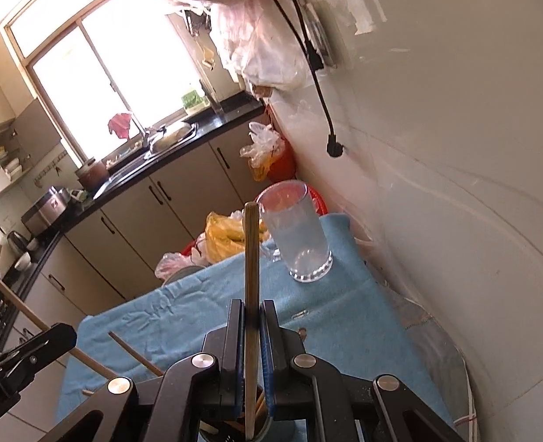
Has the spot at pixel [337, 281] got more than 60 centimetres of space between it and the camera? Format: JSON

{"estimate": false}

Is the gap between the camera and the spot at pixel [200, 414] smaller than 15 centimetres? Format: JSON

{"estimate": true}

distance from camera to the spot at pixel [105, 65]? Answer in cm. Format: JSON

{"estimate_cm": 141.3}

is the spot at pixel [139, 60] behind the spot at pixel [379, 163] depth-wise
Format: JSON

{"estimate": true}

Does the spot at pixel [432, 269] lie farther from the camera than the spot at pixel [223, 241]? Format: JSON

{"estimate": false}

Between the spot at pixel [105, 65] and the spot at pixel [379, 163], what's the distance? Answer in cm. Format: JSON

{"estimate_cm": 194.3}

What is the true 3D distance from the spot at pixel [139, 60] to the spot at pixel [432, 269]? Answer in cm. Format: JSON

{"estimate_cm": 200.2}

